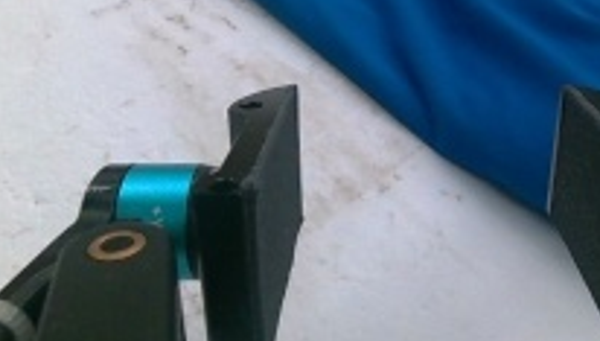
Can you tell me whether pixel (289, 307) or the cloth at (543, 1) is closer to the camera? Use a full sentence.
Between pixel (289, 307) and the cloth at (543, 1), the lens is nearest to pixel (289, 307).
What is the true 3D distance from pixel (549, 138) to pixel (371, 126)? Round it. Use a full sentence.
Measured in 3D, the distance from pixel (549, 138) to pixel (371, 126) is 2 inches.
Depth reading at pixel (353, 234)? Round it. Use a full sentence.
Looking through the camera, pixel (353, 234) is about 7 inches away.
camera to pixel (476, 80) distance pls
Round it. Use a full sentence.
In this image, the depth of pixel (476, 80) is roughly 9 inches.
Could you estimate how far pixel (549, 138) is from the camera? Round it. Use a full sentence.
Along the camera's viewing axis, pixel (549, 138) is 8 inches out.
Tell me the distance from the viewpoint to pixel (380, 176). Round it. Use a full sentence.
From the lens, pixel (380, 176) is about 8 inches away.
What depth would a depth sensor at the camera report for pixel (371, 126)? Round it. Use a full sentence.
Along the camera's viewing axis, pixel (371, 126) is 8 inches out.
